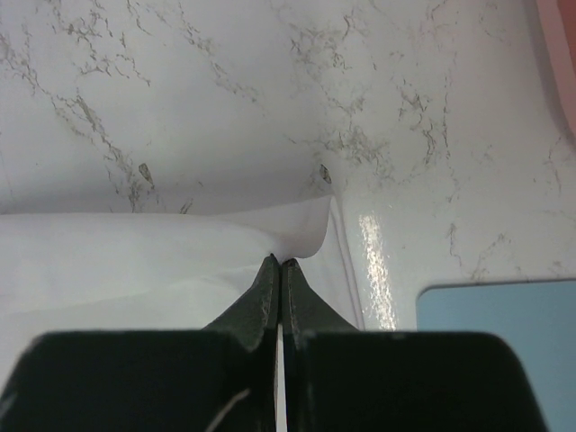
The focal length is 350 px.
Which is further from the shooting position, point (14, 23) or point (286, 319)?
point (14, 23)

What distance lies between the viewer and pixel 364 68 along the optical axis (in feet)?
0.736

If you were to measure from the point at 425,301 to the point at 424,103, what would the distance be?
130 millimetres

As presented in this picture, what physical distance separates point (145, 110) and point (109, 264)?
0.377 feet

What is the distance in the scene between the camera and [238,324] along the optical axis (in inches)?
3.16

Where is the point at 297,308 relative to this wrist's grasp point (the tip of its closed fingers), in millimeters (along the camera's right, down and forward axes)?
(5, 3, -58)

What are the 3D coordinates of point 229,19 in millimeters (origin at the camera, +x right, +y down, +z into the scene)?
(-38, -131, 231)

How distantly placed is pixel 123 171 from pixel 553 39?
27.9cm

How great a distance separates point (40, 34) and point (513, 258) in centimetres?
36.1

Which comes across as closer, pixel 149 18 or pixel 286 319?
pixel 286 319

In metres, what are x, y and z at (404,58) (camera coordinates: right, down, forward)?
(0.075, -0.100, 0.221)

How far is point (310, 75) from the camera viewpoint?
22.9cm

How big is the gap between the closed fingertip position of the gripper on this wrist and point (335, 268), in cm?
10.0

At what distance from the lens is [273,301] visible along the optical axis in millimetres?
97

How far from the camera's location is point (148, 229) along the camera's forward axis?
24.5 centimetres

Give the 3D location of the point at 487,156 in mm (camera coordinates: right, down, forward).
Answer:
(128, -39, 222)

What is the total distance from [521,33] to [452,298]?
0.558ft

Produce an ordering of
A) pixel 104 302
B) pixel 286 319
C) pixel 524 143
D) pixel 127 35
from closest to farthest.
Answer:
pixel 286 319 < pixel 524 143 < pixel 127 35 < pixel 104 302

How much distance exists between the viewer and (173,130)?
245mm

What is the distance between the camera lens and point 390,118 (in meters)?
0.227

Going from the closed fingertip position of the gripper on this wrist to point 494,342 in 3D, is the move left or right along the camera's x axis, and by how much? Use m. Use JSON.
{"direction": "right", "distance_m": 0.022}

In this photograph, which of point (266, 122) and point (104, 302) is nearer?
point (266, 122)

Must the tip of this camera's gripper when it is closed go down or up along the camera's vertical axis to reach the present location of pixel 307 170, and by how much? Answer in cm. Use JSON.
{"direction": "up", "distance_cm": 5.2}

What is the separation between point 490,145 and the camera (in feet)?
0.726

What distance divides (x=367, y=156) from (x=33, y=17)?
254 millimetres

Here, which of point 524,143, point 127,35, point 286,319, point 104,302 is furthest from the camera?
point 104,302

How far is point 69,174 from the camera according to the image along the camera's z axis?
0.259 metres
